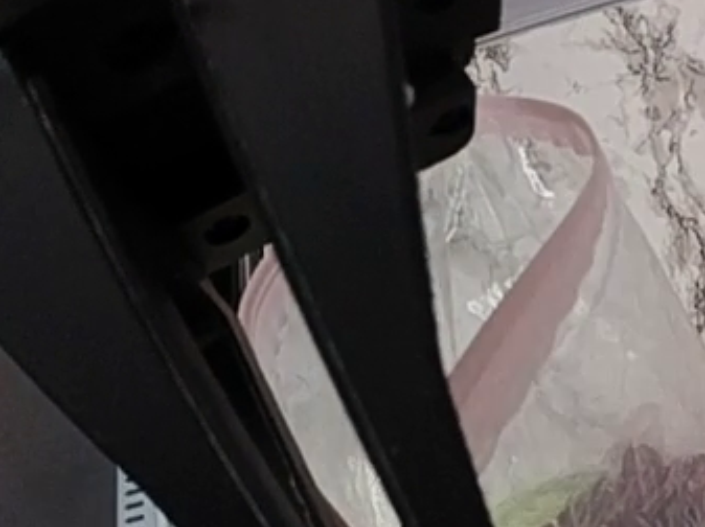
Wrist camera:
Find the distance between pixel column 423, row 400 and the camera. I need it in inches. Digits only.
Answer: 2.5
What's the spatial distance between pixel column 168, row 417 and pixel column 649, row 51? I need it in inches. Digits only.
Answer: 23.1
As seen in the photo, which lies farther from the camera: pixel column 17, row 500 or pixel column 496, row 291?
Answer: pixel column 17, row 500
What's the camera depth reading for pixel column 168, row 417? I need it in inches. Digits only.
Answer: 2.4
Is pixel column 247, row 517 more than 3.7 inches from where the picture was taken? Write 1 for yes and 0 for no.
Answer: 0
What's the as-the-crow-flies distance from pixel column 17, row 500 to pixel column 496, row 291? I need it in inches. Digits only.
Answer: 17.3
